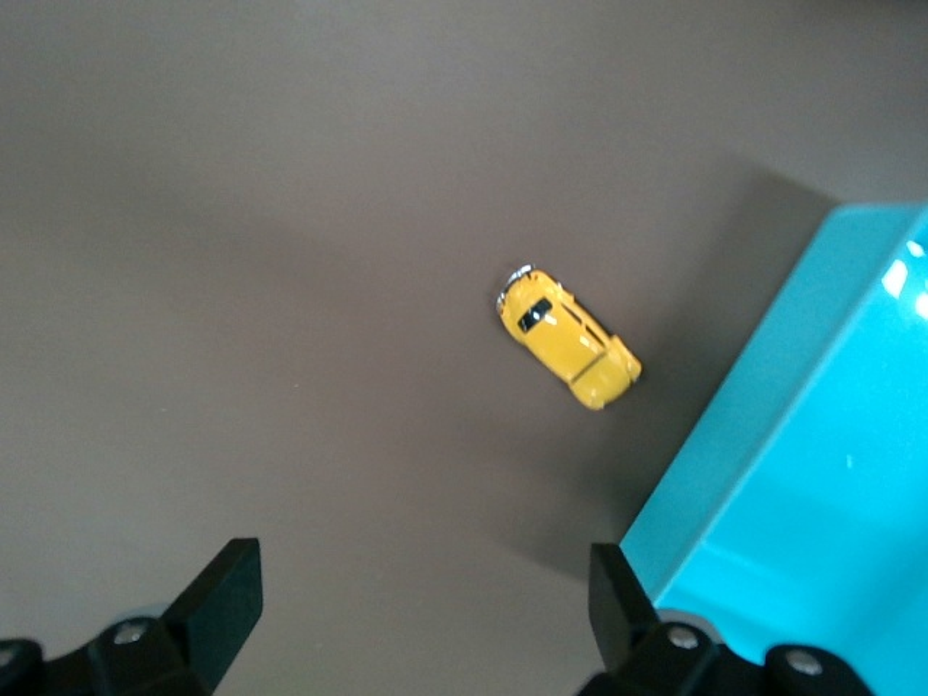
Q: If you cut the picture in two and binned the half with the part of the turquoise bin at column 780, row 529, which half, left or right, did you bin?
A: Right.
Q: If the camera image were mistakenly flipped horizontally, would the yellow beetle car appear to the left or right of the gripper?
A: Left.
